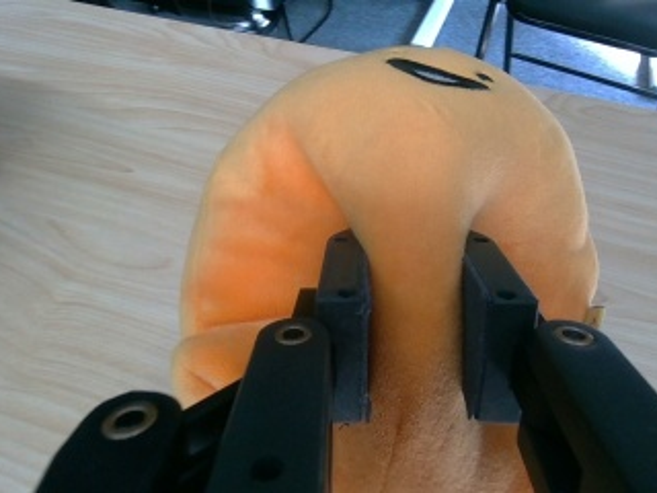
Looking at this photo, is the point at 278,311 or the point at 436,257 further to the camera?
the point at 278,311

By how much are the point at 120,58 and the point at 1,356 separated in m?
0.285

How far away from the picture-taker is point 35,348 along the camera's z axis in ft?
0.851

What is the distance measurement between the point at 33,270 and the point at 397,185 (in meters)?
0.280

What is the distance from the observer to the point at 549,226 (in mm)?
114

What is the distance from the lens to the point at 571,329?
0.070m

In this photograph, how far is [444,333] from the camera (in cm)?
9.0

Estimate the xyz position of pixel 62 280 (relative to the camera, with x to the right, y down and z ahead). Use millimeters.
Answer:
(-162, 21, 284)

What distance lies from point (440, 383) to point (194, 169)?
283 mm

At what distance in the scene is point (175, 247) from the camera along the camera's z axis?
0.955 ft

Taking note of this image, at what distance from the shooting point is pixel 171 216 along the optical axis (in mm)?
307

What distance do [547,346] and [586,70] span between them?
1463 mm

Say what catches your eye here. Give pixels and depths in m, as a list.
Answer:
- orange plush toy [421, 165]: 0.095 m

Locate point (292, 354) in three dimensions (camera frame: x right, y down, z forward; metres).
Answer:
(-0.005, 0.016, 0.067)

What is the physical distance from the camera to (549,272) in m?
0.116

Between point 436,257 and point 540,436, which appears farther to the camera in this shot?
point 436,257

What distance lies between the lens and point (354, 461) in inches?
3.64

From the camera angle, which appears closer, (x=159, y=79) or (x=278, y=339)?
(x=278, y=339)
